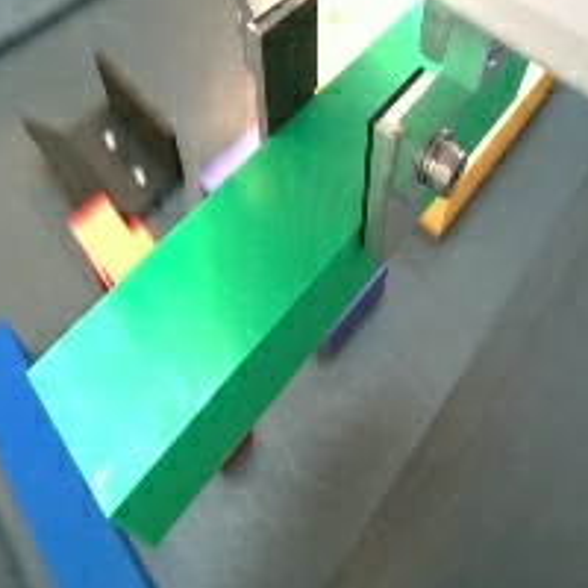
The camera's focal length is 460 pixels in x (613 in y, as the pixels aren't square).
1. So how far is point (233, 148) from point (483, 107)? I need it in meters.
0.277 m
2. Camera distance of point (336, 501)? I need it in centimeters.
31.3 cm
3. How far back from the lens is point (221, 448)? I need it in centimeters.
12.6 cm
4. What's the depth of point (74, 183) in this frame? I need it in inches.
15.2 in
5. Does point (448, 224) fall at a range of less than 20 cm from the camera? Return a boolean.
false
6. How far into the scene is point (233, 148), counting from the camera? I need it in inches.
16.0 in
